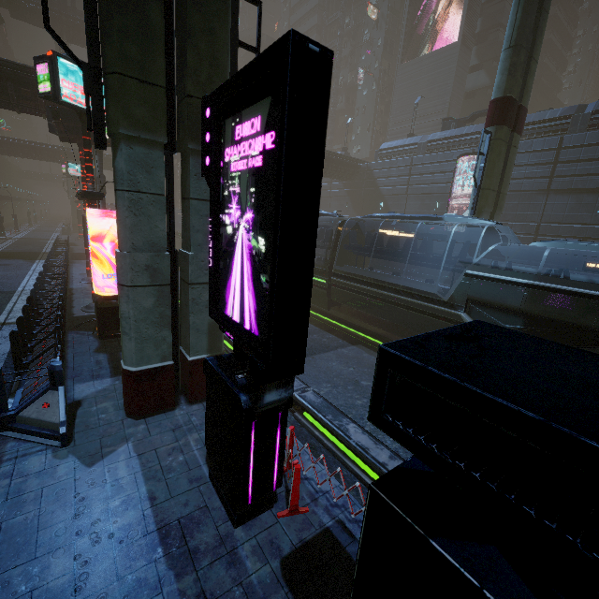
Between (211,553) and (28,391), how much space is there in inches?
217

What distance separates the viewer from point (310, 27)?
54.8 meters

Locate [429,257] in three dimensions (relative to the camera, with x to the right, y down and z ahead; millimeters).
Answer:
(4947, -1589, 11430)

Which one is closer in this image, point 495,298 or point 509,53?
point 495,298

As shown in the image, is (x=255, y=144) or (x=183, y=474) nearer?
(x=255, y=144)

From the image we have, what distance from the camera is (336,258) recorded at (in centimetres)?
1504

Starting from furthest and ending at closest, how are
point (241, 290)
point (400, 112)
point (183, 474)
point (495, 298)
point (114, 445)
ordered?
point (400, 112)
point (495, 298)
point (114, 445)
point (183, 474)
point (241, 290)

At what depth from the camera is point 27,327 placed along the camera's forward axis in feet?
31.1

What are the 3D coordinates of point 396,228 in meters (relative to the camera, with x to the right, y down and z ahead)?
(10.48, -7.65, 32.41)

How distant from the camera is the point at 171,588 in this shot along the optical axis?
3.67 m

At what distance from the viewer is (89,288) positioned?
1666cm

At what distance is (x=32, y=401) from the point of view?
237 inches

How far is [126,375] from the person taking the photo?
6297mm

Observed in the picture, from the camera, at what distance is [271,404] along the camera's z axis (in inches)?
147

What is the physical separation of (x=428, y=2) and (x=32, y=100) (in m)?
63.9

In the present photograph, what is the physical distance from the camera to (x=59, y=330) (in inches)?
316

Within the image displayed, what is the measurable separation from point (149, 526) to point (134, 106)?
6.73 m

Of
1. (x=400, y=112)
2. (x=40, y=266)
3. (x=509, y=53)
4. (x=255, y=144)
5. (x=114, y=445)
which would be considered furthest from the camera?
(x=400, y=112)

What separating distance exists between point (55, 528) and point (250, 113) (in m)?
6.15

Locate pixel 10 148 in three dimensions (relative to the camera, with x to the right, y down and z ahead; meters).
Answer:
(-37.78, -19.78, 39.19)

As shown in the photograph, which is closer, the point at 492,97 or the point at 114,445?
the point at 114,445

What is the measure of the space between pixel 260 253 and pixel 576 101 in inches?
3475

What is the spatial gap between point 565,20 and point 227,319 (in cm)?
7255
